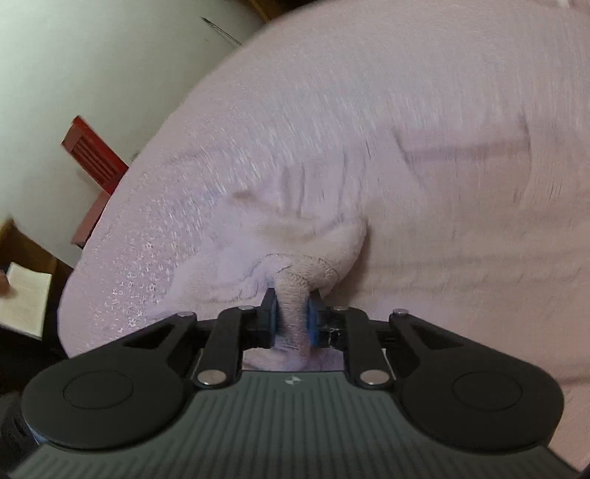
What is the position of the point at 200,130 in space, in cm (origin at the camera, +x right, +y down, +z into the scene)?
(-18.6, -20.0, 50.7)

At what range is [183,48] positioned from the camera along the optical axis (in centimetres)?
169.8

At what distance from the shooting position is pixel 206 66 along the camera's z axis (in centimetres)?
190.1

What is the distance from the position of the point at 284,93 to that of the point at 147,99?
1653 millimetres

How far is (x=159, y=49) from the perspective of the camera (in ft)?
5.075

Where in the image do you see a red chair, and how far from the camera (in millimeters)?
(96, 162), 1077 millimeters

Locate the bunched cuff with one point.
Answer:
(291,294)

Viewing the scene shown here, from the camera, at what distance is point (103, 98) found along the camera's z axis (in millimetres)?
1307

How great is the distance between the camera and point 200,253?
0.290 meters

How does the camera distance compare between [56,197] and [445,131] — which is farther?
[56,197]

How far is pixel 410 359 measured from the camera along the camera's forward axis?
65 millimetres

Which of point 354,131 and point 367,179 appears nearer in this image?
point 367,179

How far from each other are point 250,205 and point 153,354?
0.773 ft

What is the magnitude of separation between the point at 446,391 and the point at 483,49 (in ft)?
1.440

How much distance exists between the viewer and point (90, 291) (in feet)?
1.342

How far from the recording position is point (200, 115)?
1.874 ft

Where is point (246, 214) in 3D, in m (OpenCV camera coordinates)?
(-0.048, -0.016, 0.280)

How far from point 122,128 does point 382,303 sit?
1.874 meters

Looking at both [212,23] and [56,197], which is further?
[212,23]
